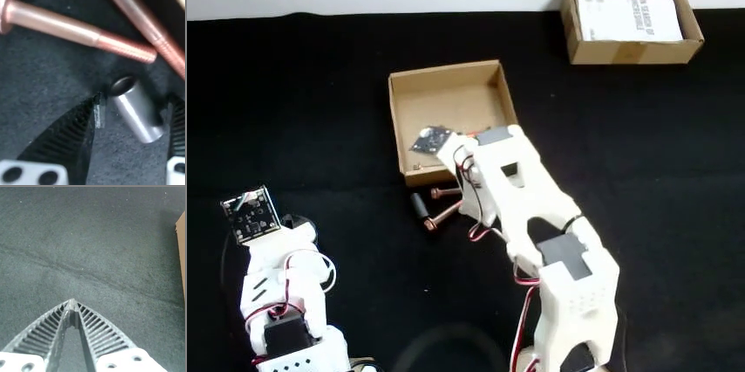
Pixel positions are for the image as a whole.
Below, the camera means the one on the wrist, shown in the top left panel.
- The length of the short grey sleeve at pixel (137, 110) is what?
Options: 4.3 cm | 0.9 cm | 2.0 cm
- 4.3 cm
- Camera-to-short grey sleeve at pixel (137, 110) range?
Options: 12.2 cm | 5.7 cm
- 12.2 cm
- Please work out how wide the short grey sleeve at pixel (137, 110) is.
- 2.0 cm
